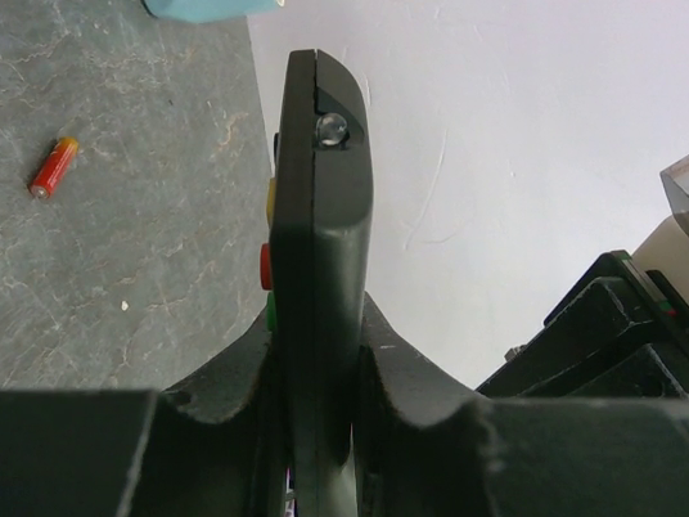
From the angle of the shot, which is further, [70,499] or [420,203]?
[420,203]

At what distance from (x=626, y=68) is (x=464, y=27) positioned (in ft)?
0.800

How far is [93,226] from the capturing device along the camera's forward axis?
0.303 metres

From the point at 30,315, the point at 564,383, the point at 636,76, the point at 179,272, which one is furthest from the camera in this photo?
the point at 636,76

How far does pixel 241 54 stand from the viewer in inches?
27.23

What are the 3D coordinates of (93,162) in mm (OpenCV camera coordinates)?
(-159, -61, 311)

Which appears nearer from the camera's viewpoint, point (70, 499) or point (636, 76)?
point (70, 499)

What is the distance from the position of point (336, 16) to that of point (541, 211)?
43.7 centimetres

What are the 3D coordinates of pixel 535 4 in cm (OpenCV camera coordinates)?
(28.2, -37.6, 73.5)

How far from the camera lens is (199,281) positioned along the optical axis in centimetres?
45.2

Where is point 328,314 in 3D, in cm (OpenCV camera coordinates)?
(-0.2, 0.8, 7.6)

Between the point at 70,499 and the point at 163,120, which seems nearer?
the point at 70,499

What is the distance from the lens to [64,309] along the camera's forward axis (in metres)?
0.269

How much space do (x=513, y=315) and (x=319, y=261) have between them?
2.579ft

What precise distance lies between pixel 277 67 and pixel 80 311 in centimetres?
60.0

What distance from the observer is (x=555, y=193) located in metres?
0.772

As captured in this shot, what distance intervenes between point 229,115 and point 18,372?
1.418ft

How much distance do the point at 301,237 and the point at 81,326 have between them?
26.2 centimetres

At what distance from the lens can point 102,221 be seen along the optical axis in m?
0.314

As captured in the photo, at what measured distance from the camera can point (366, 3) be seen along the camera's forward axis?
2.486ft

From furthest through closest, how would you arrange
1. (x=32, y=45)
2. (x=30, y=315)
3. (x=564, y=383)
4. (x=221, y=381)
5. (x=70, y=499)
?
(x=32, y=45) → (x=30, y=315) → (x=564, y=383) → (x=221, y=381) → (x=70, y=499)

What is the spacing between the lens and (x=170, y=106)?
0.437m

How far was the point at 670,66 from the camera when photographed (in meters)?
0.730
